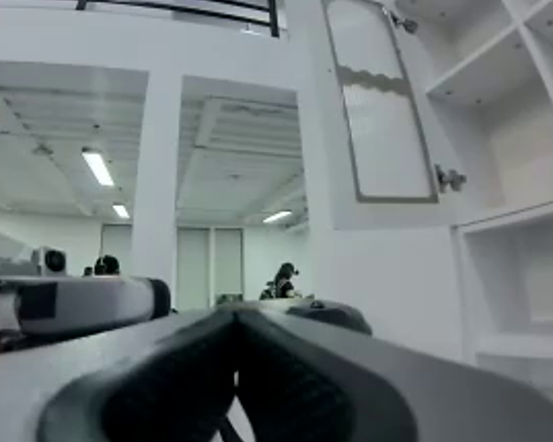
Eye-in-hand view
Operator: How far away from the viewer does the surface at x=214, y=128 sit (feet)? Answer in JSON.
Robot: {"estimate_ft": 9.1}
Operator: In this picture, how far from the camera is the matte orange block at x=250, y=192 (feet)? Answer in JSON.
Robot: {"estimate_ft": null}
